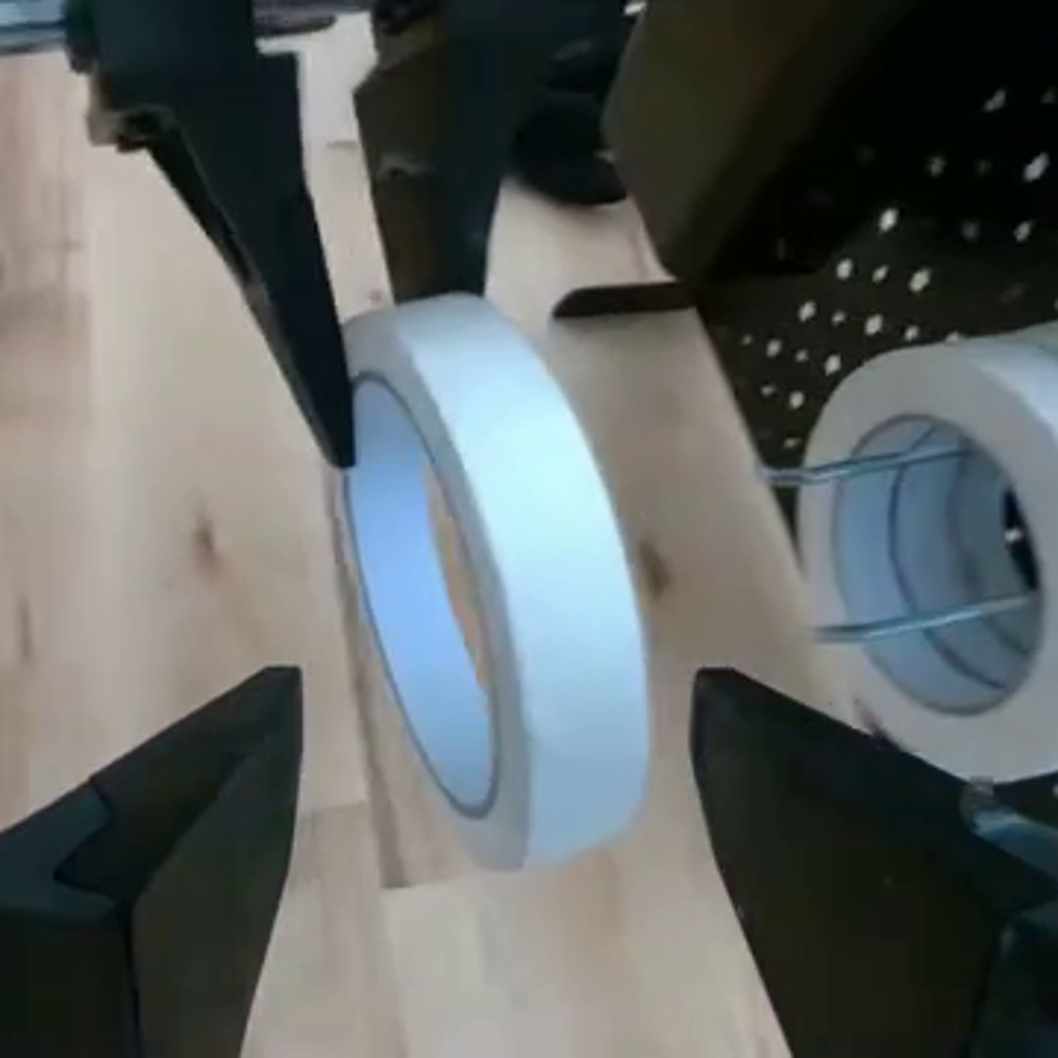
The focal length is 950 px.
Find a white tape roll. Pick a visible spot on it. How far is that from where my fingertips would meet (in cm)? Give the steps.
Where the fingertips would meet: pixel (498, 695), depth ≈ 10.9 cm
White tape roll: pixel (533, 747), depth ≈ 12.8 cm
Forward = object depth − fingertip depth = 12.8 − 10.9 = 1.9 cm
Right of the fingertips ≈ 0.7 cm
Down from the fingertips ≈ 1.0 cm
Total distance = √(forward² + right² + down²) = √(1.9² + 0.7² + 1.0²) = 2.3 cm
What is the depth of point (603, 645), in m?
0.128
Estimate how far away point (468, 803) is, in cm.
17.3
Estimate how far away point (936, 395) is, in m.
0.233
